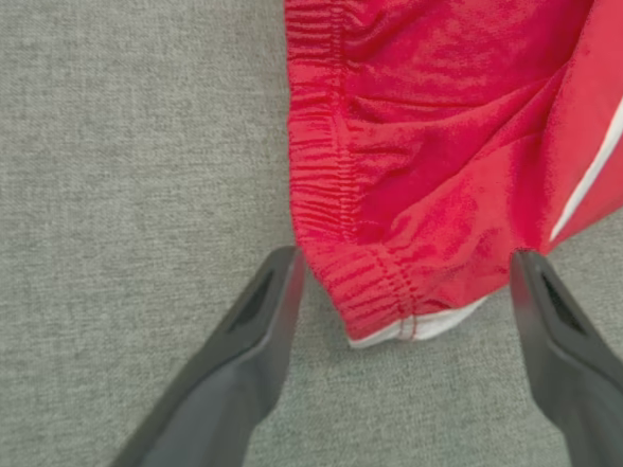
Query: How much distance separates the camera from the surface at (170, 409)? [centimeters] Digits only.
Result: 7.1
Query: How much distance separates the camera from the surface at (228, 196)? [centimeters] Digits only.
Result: 15.8
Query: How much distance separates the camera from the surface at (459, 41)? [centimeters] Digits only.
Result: 15.1
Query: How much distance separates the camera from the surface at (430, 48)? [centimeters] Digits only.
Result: 15.2
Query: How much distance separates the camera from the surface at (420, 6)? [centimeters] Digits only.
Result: 14.7
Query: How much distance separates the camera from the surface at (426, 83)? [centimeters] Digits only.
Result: 15.4
